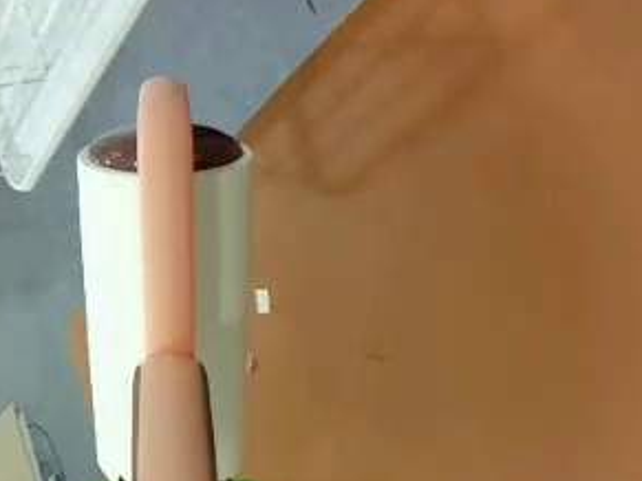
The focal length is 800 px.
1. Which is farther from the spot the photo was taken from, pixel (537, 217) or pixel (148, 301)?
Pixel (537, 217) is the more distant one.
2. Is pixel (407, 34) less than 0.2 m out from the lens?
No
3. How far apart, point to point, are pixel (38, 426) and pixel (411, 228)? Roughly is fine.
Estimated: 3.72 m.
4. Please compare pixel (38, 426) and pixel (464, 464) and say which is nearer to the camera.
Closer: pixel (464, 464)
5. I need to know: is pixel (411, 228) over 1 m from the camera?
No
